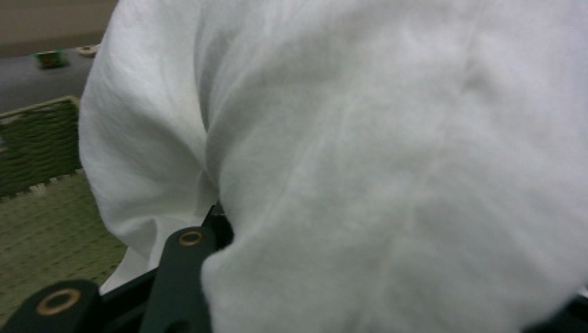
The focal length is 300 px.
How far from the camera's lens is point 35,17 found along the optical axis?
126.2 cm

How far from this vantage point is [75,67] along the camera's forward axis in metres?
1.94

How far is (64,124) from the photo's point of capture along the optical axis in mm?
424

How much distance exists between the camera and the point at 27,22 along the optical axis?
125.1 centimetres
